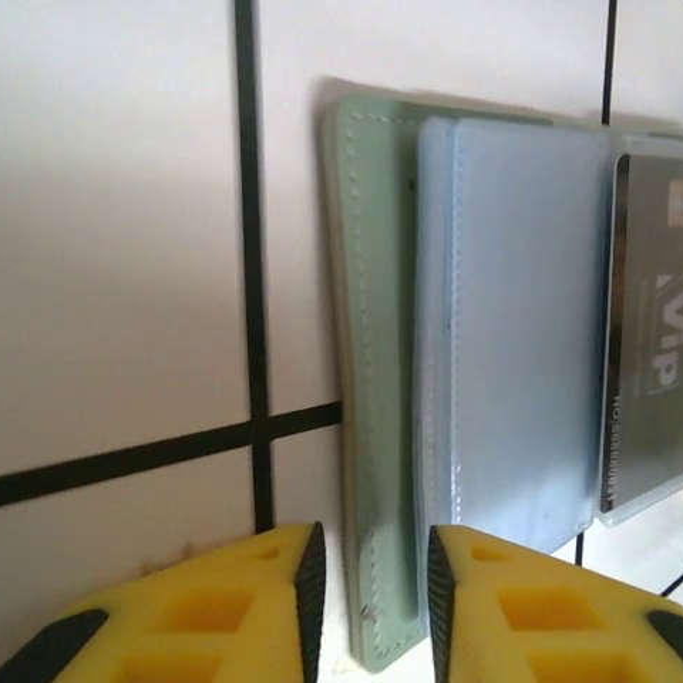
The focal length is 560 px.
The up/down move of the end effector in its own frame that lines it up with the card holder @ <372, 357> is 2.8cm up.
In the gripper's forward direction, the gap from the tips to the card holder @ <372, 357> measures 1.6cm.
